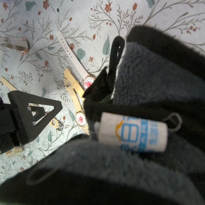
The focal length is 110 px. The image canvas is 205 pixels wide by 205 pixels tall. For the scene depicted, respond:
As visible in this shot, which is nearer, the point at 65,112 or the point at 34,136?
the point at 34,136

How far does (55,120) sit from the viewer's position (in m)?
0.302

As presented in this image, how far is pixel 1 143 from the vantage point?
0.163 metres

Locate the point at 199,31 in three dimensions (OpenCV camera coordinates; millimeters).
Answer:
(139, -95, 142)

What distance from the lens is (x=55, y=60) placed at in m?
0.271

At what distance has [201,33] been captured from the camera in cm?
14.1

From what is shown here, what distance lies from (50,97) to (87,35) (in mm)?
159

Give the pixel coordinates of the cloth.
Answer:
(155, 84)

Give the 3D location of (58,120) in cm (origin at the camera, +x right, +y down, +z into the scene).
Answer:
(-10.1, 4.0, 29.9)

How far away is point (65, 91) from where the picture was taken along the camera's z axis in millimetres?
273

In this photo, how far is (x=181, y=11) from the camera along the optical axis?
14.8 centimetres

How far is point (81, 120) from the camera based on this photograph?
268 millimetres

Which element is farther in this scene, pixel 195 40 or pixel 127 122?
pixel 195 40

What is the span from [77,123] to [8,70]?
0.780ft

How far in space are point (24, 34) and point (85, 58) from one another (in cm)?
17.5

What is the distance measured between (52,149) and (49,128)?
0.053 metres

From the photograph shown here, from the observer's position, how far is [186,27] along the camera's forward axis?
0.487ft

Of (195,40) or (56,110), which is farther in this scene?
(56,110)
